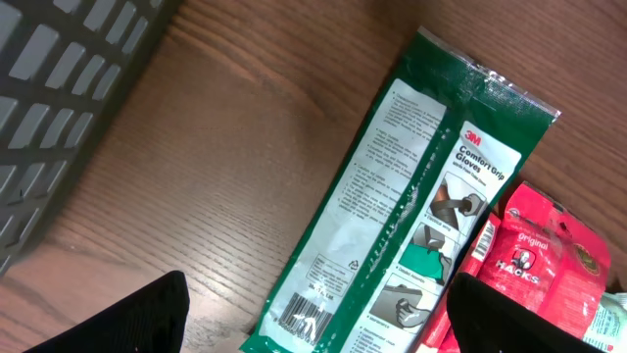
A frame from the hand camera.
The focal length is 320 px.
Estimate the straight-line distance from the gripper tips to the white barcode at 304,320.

185 mm

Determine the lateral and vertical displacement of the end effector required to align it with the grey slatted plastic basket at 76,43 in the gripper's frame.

left by 121 mm, up by 63 mm

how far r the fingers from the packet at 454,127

218 mm

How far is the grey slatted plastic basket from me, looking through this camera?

159 mm

